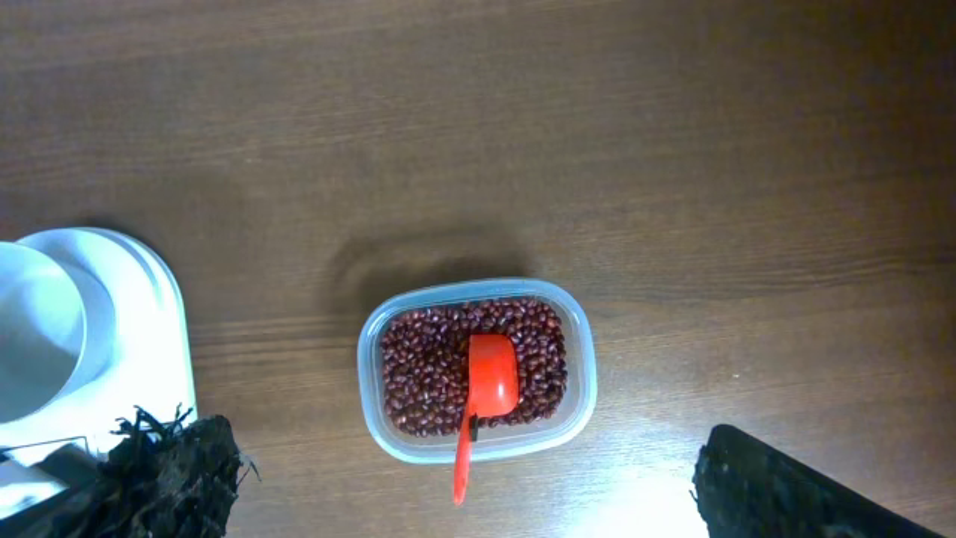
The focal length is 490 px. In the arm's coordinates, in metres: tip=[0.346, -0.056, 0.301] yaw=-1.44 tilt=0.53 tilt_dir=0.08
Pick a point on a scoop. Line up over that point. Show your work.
Scoop: at (493, 360)
Where the gripper would land: (464, 352)
Offset right in the image ≈ 0.020 m
Offset up in the image ≈ -0.005 m
Image right, in the arm's axes = (cos(yaw), sin(yaw)) = (cos(-1.44), sin(-1.44)) = (0.130, -0.991)
Image up, in the arm's axes = (-sin(yaw), cos(yaw)) = (0.991, 0.130)
Move = offset right × image right + offset up × image up = 0.020 × (0.130, -0.991) + (-0.005) × (0.991, 0.130) = (-0.002, -0.020) m
New position = tip + move = (0.346, -0.056) + (-0.002, -0.020) = (0.344, -0.076) m
Distance to move = √((-0.002)² + (-0.020)²) = 0.02010 m
Already lined up (within 0.02 m)? 0.02010 ≥ 0.02, so no
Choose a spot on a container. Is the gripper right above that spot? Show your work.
Container: at (505, 441)
Where the gripper would land: (464, 352)
Offset right in the image ≈ 0.029 m
Offset up in the image ≈ -0.059 m
Image right, in the arm's axes = (cos(yaw), sin(yaw)) = (cos(-1.44), sin(-1.44)) = (0.130, -0.991)
Image up, in the arm's axes = (-sin(yaw), cos(yaw)) = (0.991, 0.130)
Move = offset right × image right + offset up × image up = 0.029 × (0.130, -0.991) + (-0.059) × (0.991, 0.130) = (-0.055, -0.036) m
New position = tip + move = (0.346, -0.056) + (-0.055, -0.036) = (0.291, -0.092) m
Distance to move = √((-0.055)² + (-0.036)²) = 0.066 m
Lined up (within 0.02 m)? 0.066 ≥ 0.02, so no
